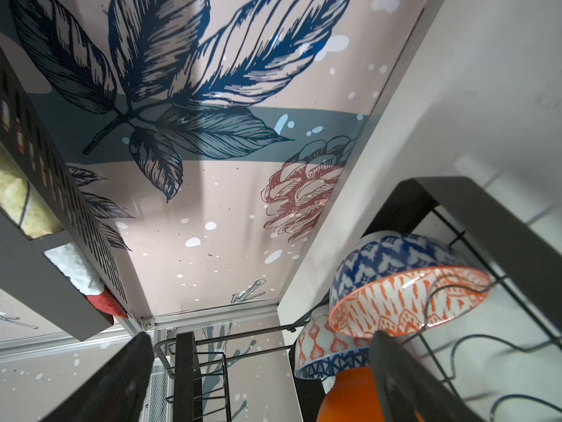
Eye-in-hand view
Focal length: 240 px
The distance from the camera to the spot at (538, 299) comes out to 11.9 cm.
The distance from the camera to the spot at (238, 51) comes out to 25.2 cm.
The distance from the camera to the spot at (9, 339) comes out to 55.7 cm.
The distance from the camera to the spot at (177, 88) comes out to 26.3 cm.
